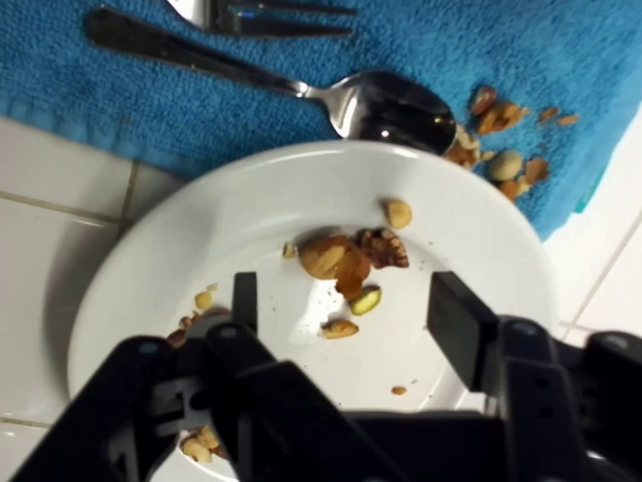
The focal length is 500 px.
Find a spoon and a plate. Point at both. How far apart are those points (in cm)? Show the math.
Spoon: pixel (395, 112), depth ≈ 18.9 cm
Plate: pixel (155, 256), depth ≈ 19.0 cm
Difference across the image ≈ 10.5 cm
Depth difference = 19.0 - 18.9 = 0.1 cm
Distance = sqrt(difference across the image^2 + depth difference^2) = sqrt(10.5^2 + 0.1^2) = 10.5 cm
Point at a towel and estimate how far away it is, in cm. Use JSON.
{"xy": [19, 92], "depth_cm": 17.2}
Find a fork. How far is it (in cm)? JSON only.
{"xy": [217, 12], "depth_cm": 16.9}
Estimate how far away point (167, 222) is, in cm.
18.3
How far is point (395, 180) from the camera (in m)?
0.18
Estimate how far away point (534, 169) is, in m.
0.21
